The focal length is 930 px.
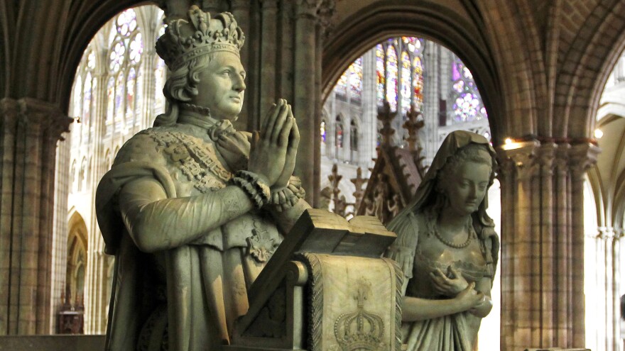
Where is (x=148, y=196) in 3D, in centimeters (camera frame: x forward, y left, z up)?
(191, 34, -4)

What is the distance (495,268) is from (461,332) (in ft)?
0.79

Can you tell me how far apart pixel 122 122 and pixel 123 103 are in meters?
0.56

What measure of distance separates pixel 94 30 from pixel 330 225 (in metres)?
15.3

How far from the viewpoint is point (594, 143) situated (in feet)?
52.0

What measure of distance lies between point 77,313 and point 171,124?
79.7 feet

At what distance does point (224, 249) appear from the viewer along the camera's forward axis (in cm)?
199

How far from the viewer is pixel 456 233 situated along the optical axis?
2.76 meters

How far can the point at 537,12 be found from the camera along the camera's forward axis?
15.6 m

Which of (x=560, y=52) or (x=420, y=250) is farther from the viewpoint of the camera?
(x=560, y=52)

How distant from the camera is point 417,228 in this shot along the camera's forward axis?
9.04 feet

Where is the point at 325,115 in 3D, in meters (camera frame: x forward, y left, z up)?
(31.11, -0.44, 2.03)

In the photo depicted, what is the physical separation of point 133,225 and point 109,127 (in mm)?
27757

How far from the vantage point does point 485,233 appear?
2779mm

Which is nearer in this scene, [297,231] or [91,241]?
[297,231]

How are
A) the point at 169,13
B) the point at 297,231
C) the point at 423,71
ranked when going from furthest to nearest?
the point at 423,71, the point at 169,13, the point at 297,231

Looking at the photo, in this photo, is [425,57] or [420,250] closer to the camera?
[420,250]

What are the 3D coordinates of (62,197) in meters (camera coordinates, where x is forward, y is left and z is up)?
(23.09, 6.24, -0.55)

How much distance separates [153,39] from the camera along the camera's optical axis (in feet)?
88.0

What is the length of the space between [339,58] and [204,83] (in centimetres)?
1642

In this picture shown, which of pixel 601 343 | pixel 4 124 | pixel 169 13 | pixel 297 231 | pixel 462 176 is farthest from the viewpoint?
pixel 601 343

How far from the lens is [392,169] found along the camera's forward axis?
591 inches

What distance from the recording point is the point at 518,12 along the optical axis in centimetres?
1555
